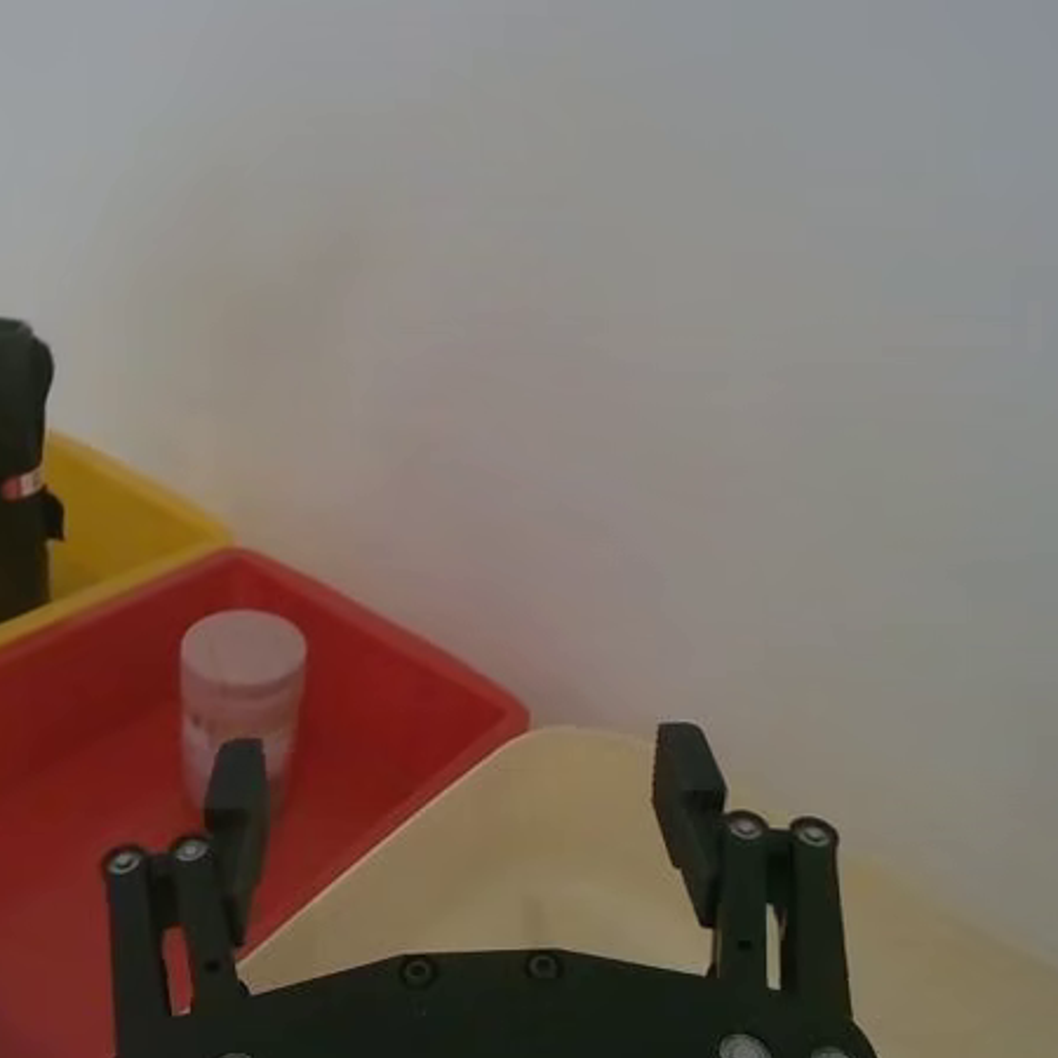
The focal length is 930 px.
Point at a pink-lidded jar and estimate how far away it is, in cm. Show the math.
Location: (240, 657)
Edges: (182, 707), (297, 707)
Apparent size = 297 - 182 = 115 px
Real size ≈ 4.4 cm
Distance from the camera = focal length · real size / apparent size = 930 · 4.4 / 115 = 35.6 cm
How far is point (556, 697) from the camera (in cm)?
44.7
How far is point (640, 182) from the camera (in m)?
0.316
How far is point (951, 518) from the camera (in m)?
0.298
